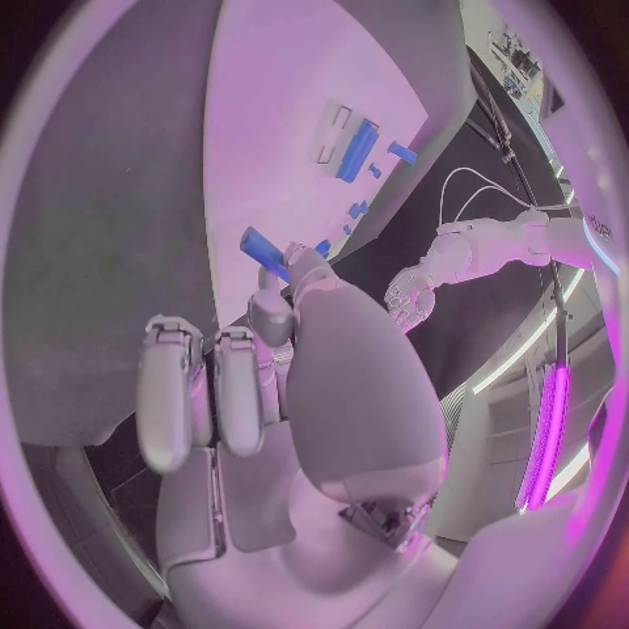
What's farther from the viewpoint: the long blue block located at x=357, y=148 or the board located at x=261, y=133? long blue block
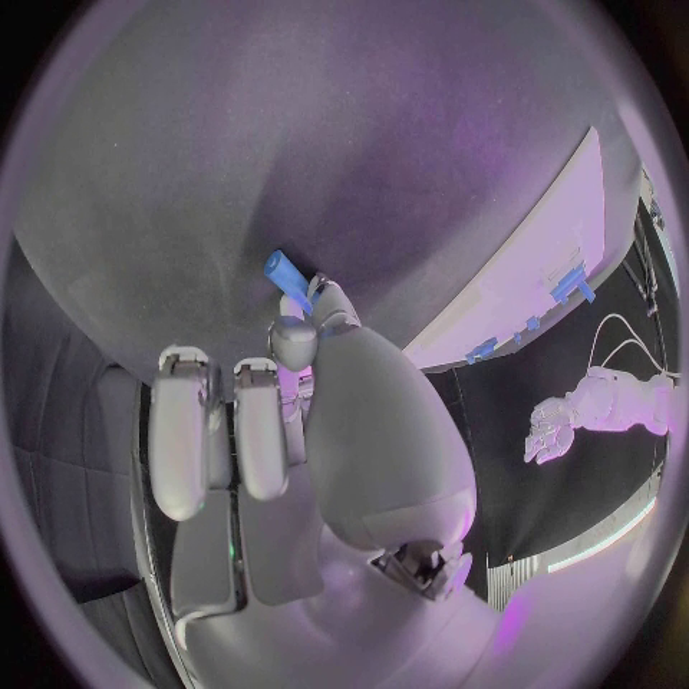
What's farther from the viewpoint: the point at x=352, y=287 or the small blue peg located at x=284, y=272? point at x=352, y=287
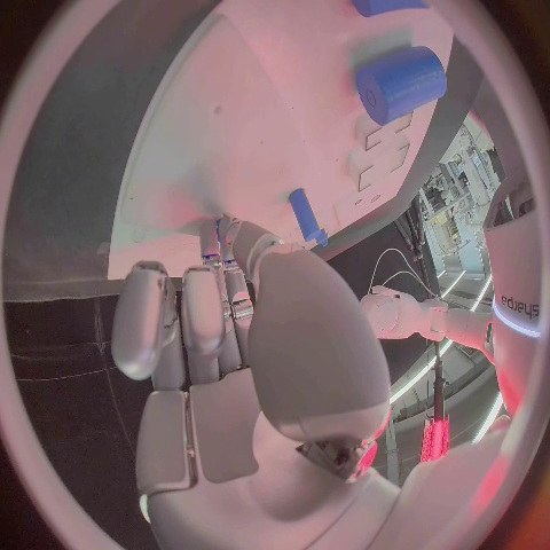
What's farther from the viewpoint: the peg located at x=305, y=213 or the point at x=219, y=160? peg located at x=305, y=213
